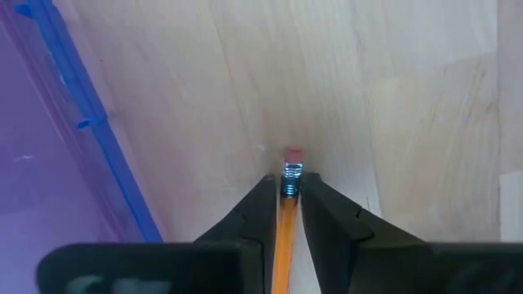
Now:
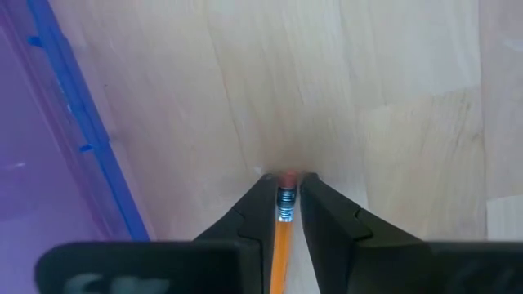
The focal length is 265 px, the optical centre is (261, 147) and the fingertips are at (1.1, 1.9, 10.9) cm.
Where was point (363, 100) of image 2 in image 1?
[371, 72]
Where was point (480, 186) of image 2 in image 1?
[494, 161]
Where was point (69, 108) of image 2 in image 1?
[63, 80]
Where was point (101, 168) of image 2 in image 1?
[100, 148]
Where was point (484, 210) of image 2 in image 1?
[497, 187]
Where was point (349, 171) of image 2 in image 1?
[356, 147]
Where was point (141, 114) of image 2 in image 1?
[139, 90]
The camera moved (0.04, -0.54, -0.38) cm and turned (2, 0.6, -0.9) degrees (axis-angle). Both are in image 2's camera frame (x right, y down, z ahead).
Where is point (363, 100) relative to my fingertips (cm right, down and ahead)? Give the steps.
Same point in image 1: (371, 72)
Lens distortion: small
Without the rotation = (371, 72) rotated by (-2, -0.6, 0.9) degrees = (368, 84)
Disparity in y = 84 - 100 = -16 px
Pixels from centre = 84 - 147 = -63 px
Depth = (focal length * move down - pixels from centre * move ahead) / disparity = (265 * (-0.54) - (-63) * (-0.38)) / (-16) = (-143.1 - 23.94) / (-16) = -167.04 / (-16) = 10.4 cm
Right of the camera = (x - centre x) * depth / focal length = (363 - 261) * 10.4 / 265 = 4.0 cm
Down from the camera = (y - centre y) * depth / focal length = (100 - 147) * 10.4 / 265 = -1.8 cm
From the fingertips = (right, down, depth) - fingertips = (4.0, -1.8, 10.4) - (1.1, 1.9, 10.9) = (2.9, -3.7, -0.5) cm
Would the fingertips close on that exact spot? no
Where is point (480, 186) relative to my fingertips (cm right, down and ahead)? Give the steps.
Same point in image 1: (494, 161)
Lens distortion: small
Without the rotation = (494, 161) rotated by (-2, -0.6, 0.9) degrees = (489, 174)
Disparity in y = 174 - 186 = -12 px
Pixels from centre = 174 - 147 = 27 px
Depth = (focal length * move down - pixels from centre * move ahead) / disparity = (265 * (-0.54) - 27 * (-0.38)) / (-12) = (-143.1 - (-10.26)) / (-12) = -132.84 / (-12) = 11.1 cm
Right of the camera = (x - centre x) * depth / focal length = (480 - 261) * 11.1 / 265 = 9.2 cm
Down from the camera = (y - centre y) * depth / focal length = (186 - 147) * 11.1 / 265 = 1.6 cm
From the fingertips = (right, down, depth) - fingertips = (9.2, 1.6, 11.1) - (1.1, 1.9, 10.9) = (8.1, -0.3, 0.2) cm
Would the fingertips close on that exact spot? no
